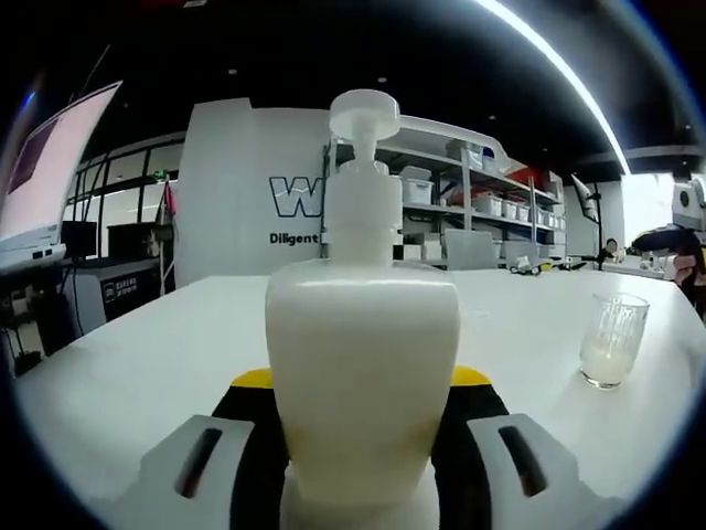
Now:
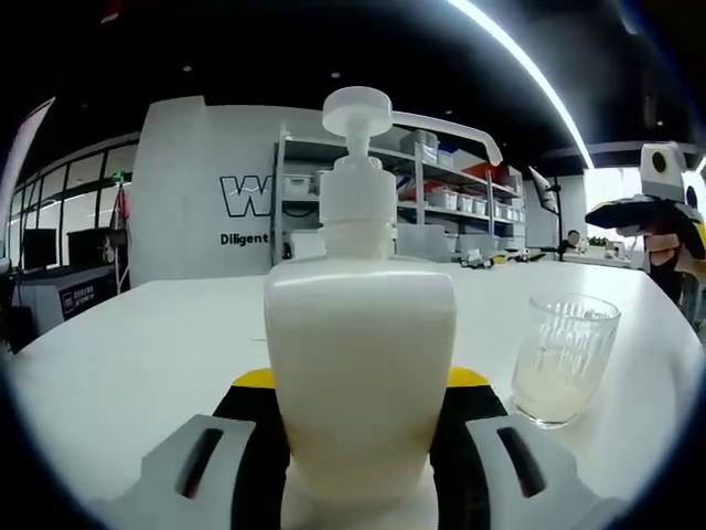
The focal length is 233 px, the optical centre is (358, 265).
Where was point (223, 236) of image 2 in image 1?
[272, 235]
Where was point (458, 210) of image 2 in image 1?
[502, 216]
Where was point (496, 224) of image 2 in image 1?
[539, 231]
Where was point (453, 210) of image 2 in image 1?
[498, 216]
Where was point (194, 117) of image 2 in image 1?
[241, 119]
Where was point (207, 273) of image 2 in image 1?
[255, 270]
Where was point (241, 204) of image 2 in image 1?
[290, 205]
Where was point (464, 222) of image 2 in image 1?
[508, 228]
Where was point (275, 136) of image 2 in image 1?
[325, 139]
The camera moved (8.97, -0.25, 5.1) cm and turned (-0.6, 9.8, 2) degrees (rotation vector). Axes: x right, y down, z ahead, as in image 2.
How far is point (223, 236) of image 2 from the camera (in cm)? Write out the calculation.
Match in image 1: (272, 235)
Lens distortion: too large to triangulate
Depth ~ 212.3 cm
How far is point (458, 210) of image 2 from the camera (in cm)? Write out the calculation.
Match in image 1: (502, 216)
Lens distortion: too large to triangulate
Depth ~ 278.6 cm
